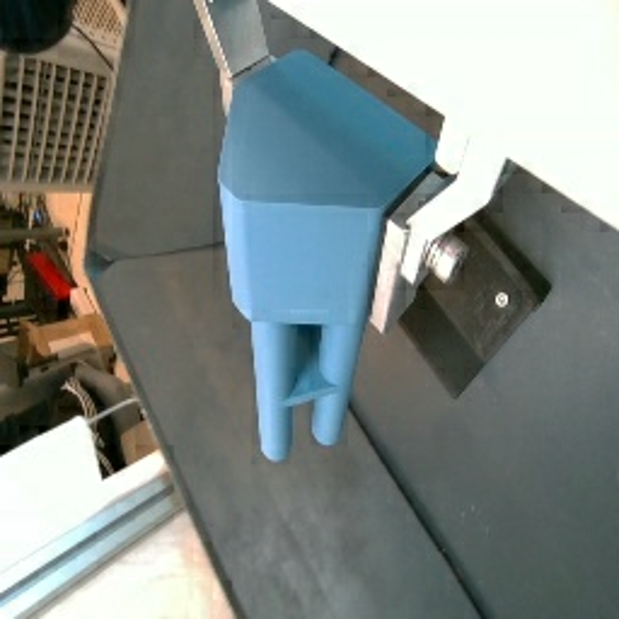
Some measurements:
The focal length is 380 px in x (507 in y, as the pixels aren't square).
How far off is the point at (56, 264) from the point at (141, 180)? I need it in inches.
115.9 in
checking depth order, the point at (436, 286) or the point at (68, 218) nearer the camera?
the point at (436, 286)
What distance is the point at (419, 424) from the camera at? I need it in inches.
16.3 in
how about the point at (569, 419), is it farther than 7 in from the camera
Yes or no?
yes
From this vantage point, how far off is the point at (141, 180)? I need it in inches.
19.5 in
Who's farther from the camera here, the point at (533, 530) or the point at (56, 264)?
the point at (56, 264)
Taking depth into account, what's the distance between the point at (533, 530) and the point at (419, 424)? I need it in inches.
4.9 in
